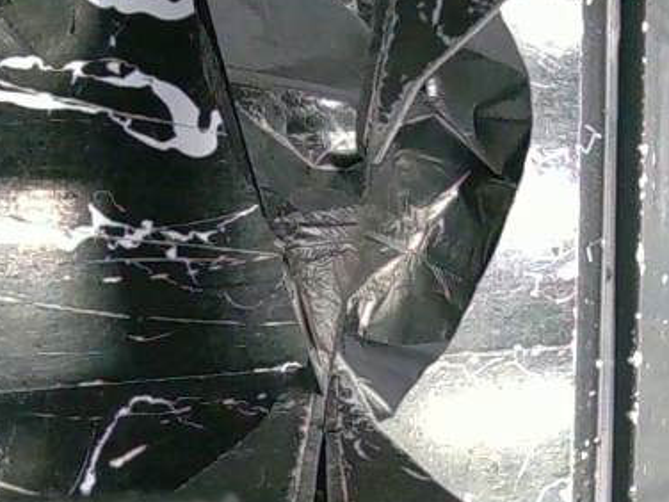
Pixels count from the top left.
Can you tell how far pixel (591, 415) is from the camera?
Roughly 12.6 inches
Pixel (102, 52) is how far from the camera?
Roughly 7.8 inches
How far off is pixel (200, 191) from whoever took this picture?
Roughly 8.4 inches
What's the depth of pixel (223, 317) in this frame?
Roughly 8.5 inches
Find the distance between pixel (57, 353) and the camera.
Roughly 7.5 inches
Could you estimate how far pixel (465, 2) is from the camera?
Roughly 3.3 inches
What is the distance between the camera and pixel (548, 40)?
Roughly 11.7 inches
